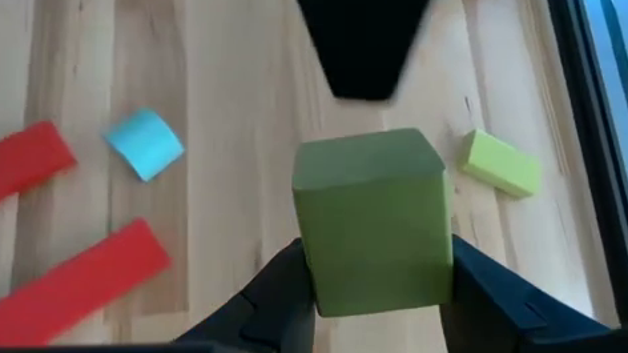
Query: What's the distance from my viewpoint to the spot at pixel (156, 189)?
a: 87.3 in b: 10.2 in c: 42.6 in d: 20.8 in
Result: b
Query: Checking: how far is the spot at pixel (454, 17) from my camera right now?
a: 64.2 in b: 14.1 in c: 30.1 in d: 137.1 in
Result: b
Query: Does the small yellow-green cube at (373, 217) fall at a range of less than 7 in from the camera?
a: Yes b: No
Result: a
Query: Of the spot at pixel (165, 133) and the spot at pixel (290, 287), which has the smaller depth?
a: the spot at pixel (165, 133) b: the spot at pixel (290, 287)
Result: b
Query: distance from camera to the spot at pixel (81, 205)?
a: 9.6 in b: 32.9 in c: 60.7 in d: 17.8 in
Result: a
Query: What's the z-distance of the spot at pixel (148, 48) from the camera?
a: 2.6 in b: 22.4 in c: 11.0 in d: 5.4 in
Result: c
